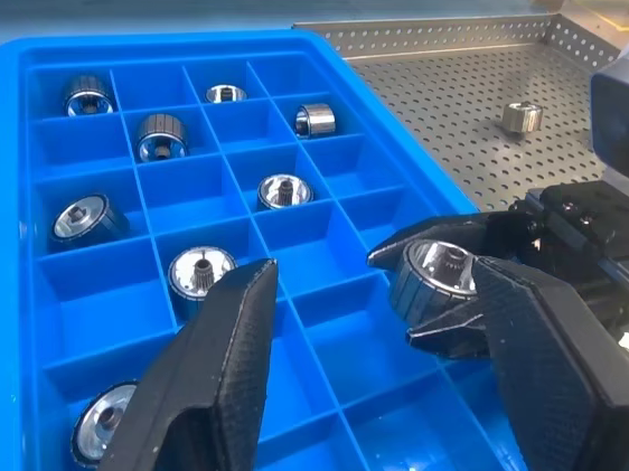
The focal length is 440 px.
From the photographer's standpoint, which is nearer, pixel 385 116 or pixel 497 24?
pixel 385 116

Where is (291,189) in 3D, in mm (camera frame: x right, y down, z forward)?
(-14, -28, 273)

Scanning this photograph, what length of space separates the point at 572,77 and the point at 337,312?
49.7cm

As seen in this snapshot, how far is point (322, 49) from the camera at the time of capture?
35.6 cm

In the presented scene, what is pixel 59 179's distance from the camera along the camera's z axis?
24.1cm

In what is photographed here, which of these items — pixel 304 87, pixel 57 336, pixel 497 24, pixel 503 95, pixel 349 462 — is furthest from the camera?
pixel 497 24

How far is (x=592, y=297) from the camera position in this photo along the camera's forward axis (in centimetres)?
15.4

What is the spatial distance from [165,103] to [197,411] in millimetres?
319

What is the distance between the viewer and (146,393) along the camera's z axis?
64 millimetres

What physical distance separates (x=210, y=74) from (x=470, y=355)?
0.295m

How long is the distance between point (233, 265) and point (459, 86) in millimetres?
364

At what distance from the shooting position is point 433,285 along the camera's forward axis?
0.494 feet

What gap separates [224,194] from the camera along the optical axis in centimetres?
28.4

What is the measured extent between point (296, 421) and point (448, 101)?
36.6 centimetres

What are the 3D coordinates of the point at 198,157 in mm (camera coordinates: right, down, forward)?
(-70, -48, 270)

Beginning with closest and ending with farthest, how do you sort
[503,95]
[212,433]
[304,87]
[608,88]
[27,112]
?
[212,433]
[608,88]
[27,112]
[304,87]
[503,95]

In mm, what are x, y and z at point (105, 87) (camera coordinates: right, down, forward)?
(-151, -107, 319)

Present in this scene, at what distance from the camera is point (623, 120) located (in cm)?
14.4

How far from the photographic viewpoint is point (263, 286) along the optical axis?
0.091 m

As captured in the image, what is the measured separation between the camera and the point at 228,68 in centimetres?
35.2

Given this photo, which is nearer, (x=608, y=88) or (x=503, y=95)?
(x=608, y=88)

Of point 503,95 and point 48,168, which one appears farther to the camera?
point 503,95

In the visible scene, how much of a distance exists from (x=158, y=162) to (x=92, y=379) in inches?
5.12
